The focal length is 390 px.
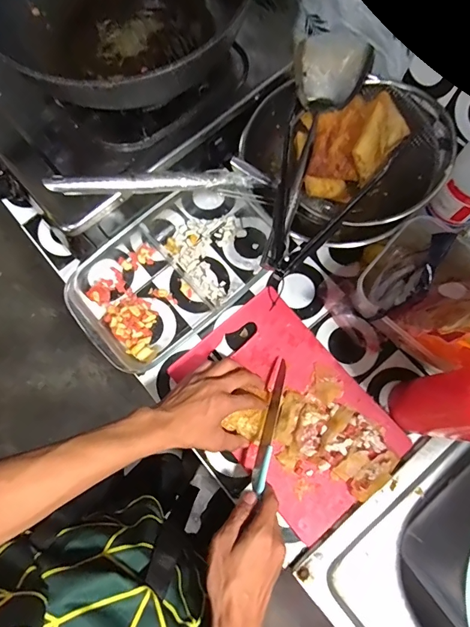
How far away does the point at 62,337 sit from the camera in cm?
131.2

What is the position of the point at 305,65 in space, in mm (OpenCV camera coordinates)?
(93, -327, 511)

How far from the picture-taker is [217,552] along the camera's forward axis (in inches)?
14.97

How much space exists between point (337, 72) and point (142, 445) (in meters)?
0.512

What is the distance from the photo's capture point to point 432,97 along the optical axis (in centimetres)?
48.4

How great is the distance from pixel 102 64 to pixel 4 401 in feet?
3.769

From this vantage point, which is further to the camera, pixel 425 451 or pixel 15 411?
pixel 15 411

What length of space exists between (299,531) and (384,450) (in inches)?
5.63

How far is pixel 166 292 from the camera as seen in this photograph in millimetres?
551

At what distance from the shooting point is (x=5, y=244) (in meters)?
1.378

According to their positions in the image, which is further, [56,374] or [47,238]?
[56,374]

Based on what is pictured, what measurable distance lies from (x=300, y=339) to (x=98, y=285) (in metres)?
0.292

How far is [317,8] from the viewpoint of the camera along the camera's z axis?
0.533 meters

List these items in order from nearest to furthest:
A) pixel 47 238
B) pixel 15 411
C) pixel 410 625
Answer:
pixel 410 625 → pixel 47 238 → pixel 15 411

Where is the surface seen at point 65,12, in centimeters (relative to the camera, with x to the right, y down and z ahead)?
(-21.1, -37.4, 48.2)

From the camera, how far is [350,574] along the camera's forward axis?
46.0cm

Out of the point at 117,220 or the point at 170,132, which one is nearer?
the point at 170,132

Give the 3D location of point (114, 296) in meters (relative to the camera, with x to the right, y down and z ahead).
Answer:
(-0.171, -0.024, 0.552)

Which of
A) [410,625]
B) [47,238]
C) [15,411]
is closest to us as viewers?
[410,625]

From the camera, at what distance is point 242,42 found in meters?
0.641

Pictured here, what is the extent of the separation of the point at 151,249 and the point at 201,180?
0.144 metres

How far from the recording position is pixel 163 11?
0.519 metres

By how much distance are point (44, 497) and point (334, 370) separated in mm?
357
